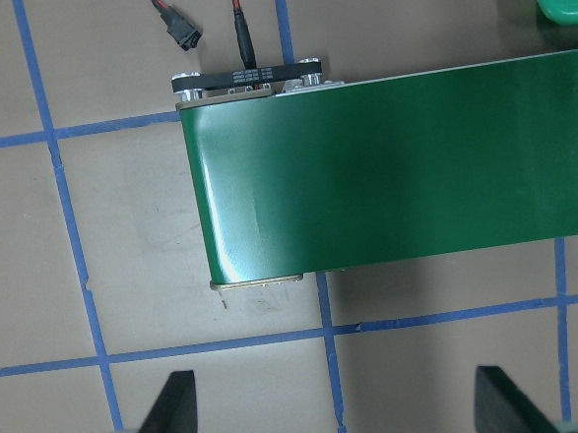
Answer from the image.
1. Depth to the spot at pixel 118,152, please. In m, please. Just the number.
0.446
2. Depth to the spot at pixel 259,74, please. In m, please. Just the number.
0.375
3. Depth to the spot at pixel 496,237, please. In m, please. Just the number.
0.378
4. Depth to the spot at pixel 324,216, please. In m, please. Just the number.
0.380
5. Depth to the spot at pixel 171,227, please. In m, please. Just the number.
0.459
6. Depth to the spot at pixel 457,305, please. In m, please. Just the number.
0.466
